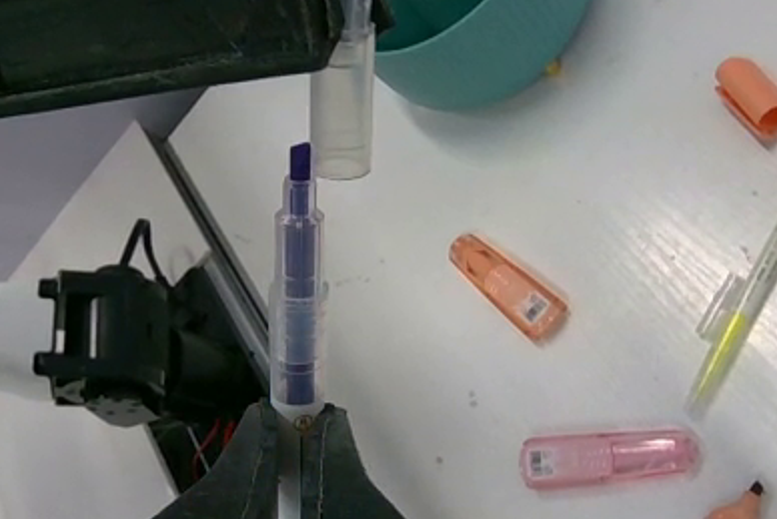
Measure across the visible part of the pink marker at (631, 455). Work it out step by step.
Real span ≈ 8.6 cm
Endpoints: (521, 465), (700, 450)
Span in the image = √((700 − 521)² + (465 − 450)²) = 180 px
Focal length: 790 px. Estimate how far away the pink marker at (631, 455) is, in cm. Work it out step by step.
Depth = focal length × real span / span in the image = 790 × 8.6 / 180 = 37.7 cm
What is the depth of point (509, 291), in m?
0.441
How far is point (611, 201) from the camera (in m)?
0.432
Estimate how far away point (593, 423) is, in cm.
40.6
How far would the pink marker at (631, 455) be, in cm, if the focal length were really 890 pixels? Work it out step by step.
Depth = focal length × real span / span in the image = 890 × 8.6 / 180 = 42.5 cm
